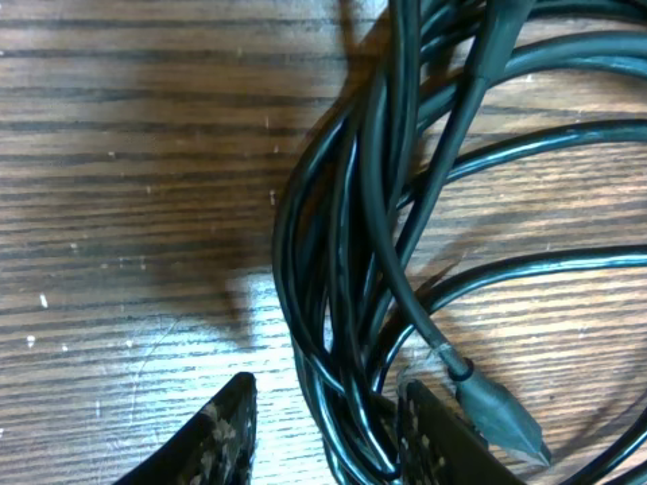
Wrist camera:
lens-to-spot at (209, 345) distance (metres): 0.105
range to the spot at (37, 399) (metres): 0.104
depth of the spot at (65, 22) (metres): 0.076
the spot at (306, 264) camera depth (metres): 0.098
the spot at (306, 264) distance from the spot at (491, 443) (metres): 0.073
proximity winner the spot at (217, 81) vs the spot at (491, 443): spot at (217, 81)
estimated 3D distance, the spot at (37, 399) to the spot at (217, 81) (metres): 0.085
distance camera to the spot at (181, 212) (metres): 0.092
